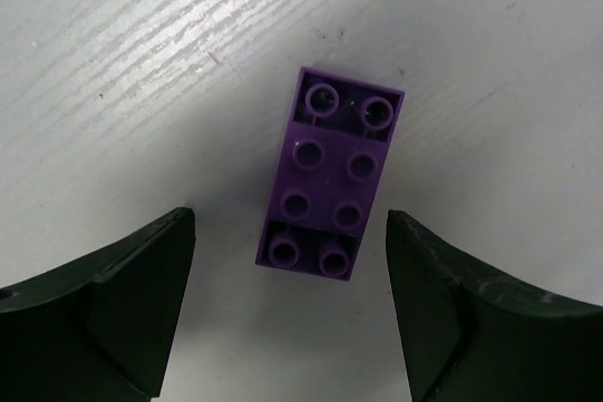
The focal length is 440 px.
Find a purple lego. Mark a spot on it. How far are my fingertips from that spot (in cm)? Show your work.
Where the fingertips would meet: pixel (287, 219), depth ≈ 14.9 cm
Purple lego: pixel (333, 174), depth ≈ 13.1 cm
Ahead = object depth - fingertip depth = 13.1 - 14.9 = -1.8 cm
Right of the fingertips ≈ 1.4 cm
Down from the fingertips ≈ -1.6 cm
Total distance = √(ahead² + right² + down²) = √((-1.8)² + 1.4² + (-1.6)²) = 2.8 cm
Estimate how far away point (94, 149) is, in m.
0.143
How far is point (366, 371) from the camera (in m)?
0.174
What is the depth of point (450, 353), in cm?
8.2
